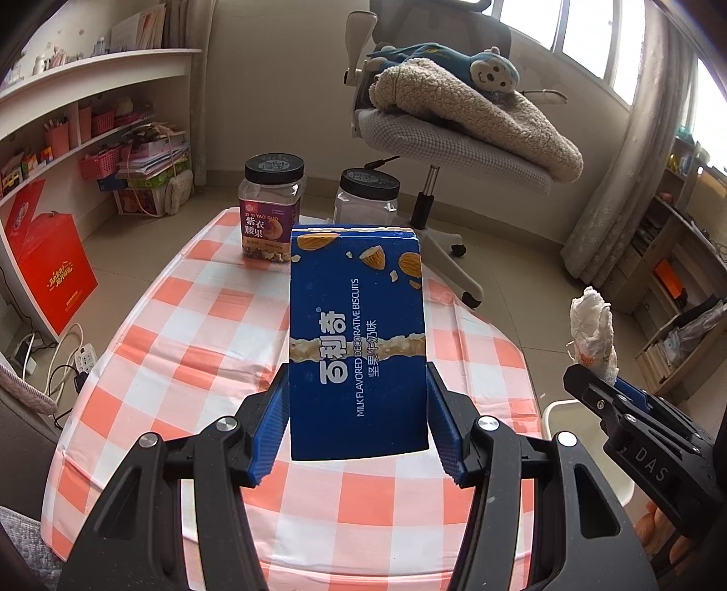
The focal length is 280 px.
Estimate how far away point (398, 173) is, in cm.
121.4
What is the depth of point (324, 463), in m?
0.254
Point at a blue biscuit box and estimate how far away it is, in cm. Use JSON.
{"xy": [357, 337], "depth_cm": 10.6}
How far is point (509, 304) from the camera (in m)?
0.941
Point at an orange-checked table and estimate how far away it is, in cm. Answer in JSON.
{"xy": [191, 346], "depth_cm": 32.1}
